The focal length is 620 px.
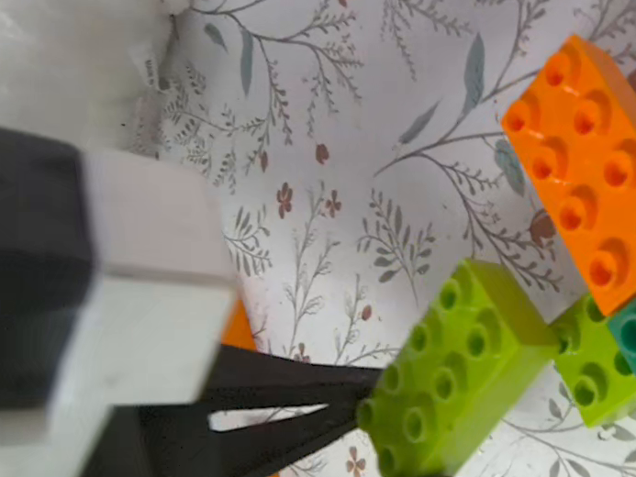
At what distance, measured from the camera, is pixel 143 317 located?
104 millimetres

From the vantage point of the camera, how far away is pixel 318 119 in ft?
1.079

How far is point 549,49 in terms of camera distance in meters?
0.206

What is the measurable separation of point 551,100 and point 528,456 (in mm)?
117

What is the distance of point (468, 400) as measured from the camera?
0.164 metres

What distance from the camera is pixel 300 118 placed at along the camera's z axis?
34.3 cm

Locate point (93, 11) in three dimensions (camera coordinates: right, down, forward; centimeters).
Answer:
(-12.3, -12.4, 43.2)

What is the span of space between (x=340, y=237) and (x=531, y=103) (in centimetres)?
15.7

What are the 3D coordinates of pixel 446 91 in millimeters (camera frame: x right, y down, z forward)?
(53, -56, 250)

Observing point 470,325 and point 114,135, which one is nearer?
point 470,325

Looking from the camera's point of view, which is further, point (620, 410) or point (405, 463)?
point (405, 463)

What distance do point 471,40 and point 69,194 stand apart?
0.579 feet

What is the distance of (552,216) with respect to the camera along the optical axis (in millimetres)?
154

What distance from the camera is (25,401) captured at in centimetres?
10.8

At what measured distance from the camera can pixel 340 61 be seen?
0.316 m

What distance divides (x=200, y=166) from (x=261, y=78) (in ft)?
0.283

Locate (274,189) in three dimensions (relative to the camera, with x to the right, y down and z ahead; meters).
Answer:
(-0.019, -0.024, 0.360)

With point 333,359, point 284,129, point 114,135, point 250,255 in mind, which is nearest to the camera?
point 333,359

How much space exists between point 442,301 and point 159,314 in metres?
0.092

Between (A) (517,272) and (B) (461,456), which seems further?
(A) (517,272)

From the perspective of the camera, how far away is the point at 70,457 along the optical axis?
11.6cm

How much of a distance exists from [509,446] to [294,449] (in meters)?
0.074

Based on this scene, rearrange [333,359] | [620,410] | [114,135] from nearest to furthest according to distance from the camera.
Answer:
[620,410]
[333,359]
[114,135]
